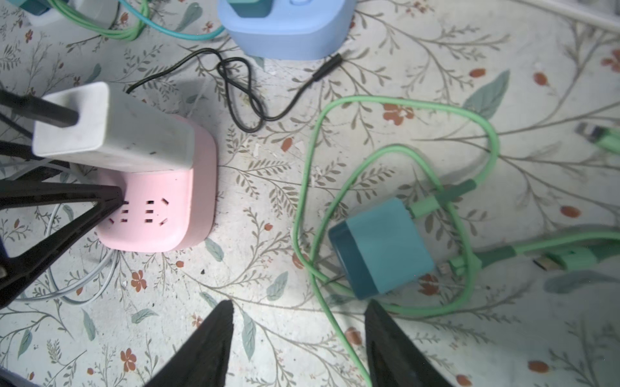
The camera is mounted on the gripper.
Seen from the camera, in which direction would pushing the pink power strip sideways first bring it nearer to the teal plug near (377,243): left or right?
right
Should a centred tool travel towards or away from the left side of the frame to grab the pink power strip?
towards
